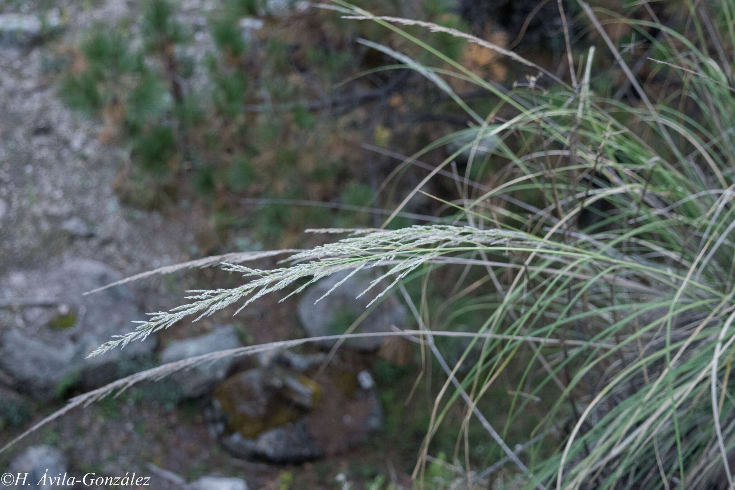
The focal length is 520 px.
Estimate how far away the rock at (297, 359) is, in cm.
273.4
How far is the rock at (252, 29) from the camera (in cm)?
212.5
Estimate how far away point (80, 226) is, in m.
2.975
